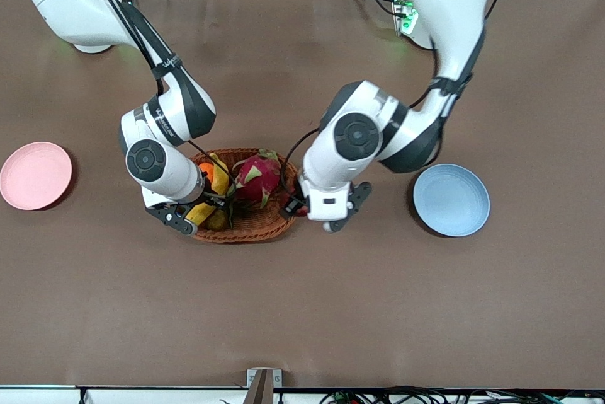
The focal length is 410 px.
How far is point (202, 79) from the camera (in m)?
1.252
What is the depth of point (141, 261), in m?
1.067
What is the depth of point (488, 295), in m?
1.023
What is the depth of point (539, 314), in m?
1.003
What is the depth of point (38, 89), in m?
1.252
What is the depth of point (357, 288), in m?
1.033
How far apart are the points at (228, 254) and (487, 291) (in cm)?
65.2
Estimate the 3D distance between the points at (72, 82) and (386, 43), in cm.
97.3
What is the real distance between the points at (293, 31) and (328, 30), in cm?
11.2
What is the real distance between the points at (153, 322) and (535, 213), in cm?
102.3
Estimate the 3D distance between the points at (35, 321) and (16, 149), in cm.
47.7
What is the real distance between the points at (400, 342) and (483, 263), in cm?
30.0
